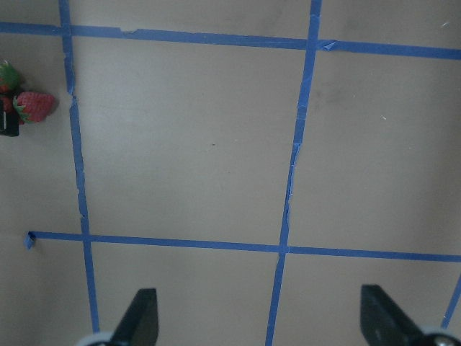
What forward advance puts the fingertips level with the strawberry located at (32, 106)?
Close to 19 cm.
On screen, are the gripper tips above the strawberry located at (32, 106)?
No.
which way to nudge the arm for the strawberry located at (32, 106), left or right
I'd say left.
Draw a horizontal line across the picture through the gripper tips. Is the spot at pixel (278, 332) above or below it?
In the picture, the spot at pixel (278, 332) is below the gripper tips.
